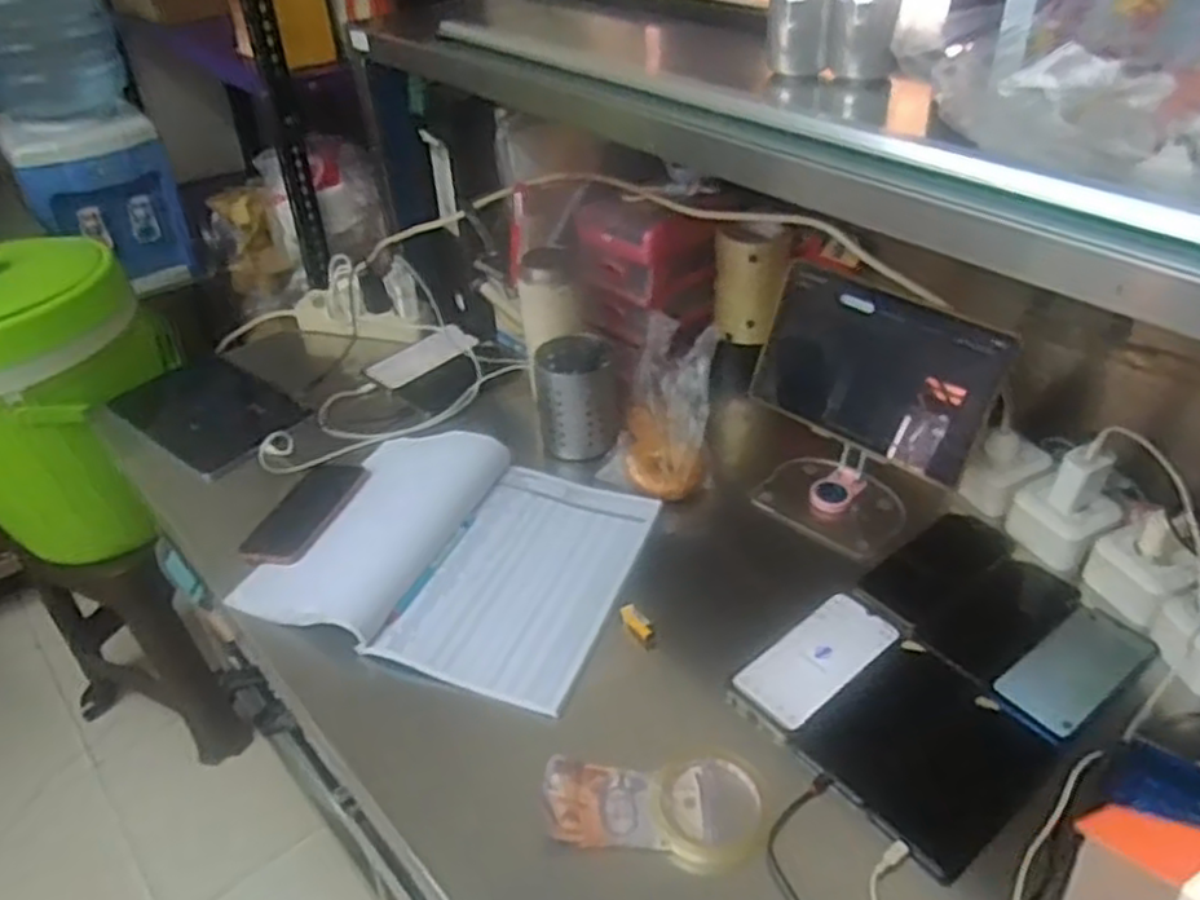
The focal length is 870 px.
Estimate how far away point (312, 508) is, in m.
0.974
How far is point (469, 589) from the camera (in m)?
0.897
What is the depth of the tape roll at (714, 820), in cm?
69.4
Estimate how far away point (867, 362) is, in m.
0.919
